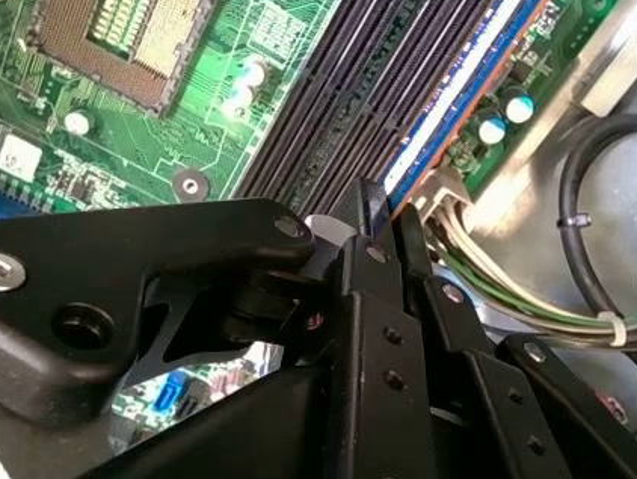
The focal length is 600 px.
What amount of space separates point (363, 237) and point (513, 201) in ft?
0.331

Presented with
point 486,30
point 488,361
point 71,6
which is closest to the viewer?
point 488,361

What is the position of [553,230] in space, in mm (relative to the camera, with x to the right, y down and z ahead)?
(84, -3, 209)

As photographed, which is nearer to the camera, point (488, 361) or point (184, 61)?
point (488, 361)

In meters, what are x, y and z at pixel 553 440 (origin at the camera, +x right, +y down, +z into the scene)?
(0.034, 0.029, 0.085)

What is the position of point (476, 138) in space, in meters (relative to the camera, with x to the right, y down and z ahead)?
(0.048, -0.031, 0.179)

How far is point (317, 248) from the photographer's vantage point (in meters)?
0.121

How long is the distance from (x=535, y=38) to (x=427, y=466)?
0.454ft

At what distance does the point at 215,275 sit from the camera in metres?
0.097

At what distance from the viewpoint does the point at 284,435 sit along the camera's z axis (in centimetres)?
7.4

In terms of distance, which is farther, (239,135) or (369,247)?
(239,135)

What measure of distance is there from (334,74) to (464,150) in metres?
0.046

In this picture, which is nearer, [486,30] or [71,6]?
[486,30]

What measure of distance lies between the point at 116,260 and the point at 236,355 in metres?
0.035

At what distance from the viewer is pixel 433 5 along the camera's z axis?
0.528ft

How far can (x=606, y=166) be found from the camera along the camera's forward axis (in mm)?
198

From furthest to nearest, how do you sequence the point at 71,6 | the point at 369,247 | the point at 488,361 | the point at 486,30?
1. the point at 71,6
2. the point at 486,30
3. the point at 369,247
4. the point at 488,361

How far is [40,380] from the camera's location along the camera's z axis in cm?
6.5

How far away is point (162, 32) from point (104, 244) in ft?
0.354

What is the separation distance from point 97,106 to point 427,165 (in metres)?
0.103

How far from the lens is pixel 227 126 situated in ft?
0.610

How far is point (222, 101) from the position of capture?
0.598 feet

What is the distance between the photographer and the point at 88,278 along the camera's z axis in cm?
7.7
